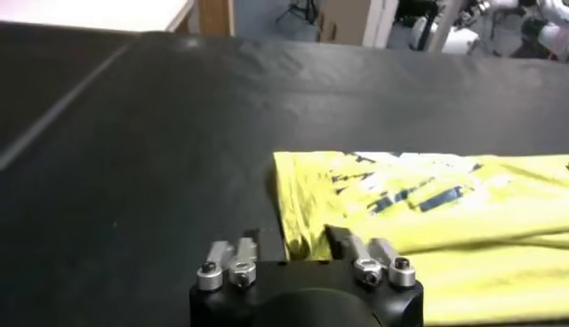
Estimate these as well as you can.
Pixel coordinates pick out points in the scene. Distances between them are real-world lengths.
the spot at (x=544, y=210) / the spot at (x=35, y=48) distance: 74.8 cm
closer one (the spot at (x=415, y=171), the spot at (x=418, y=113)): the spot at (x=415, y=171)
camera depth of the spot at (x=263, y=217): 28.1 cm
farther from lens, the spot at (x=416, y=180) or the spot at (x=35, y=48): the spot at (x=35, y=48)
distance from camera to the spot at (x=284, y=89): 47.3 cm
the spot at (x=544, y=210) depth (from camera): 28.1 cm
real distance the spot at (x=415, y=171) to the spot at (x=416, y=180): 1.5 cm
